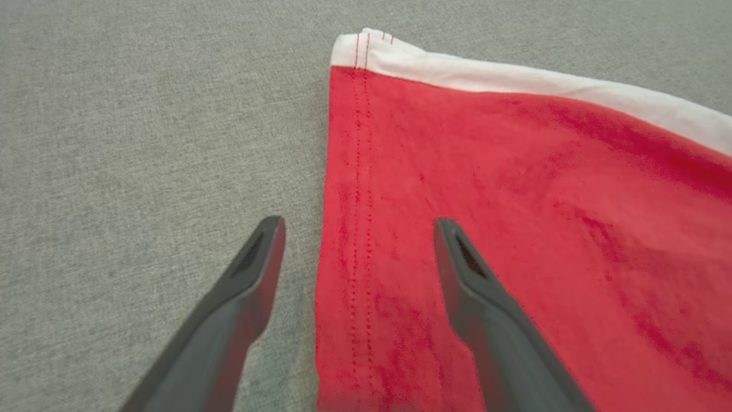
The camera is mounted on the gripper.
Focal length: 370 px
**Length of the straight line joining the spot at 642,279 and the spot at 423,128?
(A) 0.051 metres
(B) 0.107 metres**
B

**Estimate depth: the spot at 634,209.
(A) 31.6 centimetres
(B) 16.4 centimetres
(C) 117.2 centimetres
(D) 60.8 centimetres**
B

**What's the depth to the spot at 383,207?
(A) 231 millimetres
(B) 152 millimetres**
B

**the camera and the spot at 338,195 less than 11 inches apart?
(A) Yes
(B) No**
A

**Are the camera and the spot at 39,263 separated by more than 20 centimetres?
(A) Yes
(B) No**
B

